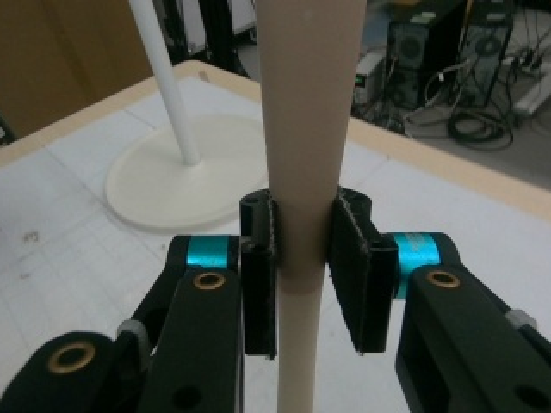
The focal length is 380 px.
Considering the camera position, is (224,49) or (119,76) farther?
(119,76)

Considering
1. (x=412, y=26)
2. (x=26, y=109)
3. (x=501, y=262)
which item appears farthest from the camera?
(x=26, y=109)

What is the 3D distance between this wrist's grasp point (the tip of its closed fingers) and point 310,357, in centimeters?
5.8

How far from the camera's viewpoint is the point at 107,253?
1.191 feet

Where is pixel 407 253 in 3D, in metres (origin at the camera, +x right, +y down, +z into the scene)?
(0.027, 0.010, 0.077)

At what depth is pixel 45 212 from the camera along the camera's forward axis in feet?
1.371

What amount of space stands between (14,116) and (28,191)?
1.517 meters

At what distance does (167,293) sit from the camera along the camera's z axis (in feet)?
0.235

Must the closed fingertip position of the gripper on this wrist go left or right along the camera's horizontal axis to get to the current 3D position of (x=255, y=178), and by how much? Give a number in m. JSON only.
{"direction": "left", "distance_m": 0.027}

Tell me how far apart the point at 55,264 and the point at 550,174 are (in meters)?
1.511

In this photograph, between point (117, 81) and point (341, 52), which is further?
point (117, 81)

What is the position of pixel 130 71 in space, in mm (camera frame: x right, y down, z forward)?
(-753, -700, 1905)

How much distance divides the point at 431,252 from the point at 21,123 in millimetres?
2028

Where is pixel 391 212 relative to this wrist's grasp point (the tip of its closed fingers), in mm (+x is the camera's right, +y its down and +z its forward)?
(106, -1, 250)

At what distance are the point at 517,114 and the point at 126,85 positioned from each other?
1.802m

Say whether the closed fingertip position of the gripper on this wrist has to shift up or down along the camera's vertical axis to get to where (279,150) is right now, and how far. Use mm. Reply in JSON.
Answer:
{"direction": "up", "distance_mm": 18}

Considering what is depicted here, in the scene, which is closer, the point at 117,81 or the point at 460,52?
the point at 460,52

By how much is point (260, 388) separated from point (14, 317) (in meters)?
0.230

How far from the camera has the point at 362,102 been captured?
172.6 centimetres

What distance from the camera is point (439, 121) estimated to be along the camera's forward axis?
1.601 metres

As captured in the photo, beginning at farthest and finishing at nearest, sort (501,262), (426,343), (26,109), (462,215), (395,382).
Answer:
(26,109) > (462,215) > (501,262) > (395,382) > (426,343)

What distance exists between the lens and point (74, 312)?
12.52 inches

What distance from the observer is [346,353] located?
27.0 cm

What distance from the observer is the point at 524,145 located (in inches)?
56.50

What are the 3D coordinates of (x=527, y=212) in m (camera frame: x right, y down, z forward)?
(0.230, 0.005, 0.347)

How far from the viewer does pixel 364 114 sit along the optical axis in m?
1.656

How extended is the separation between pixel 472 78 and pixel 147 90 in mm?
1411
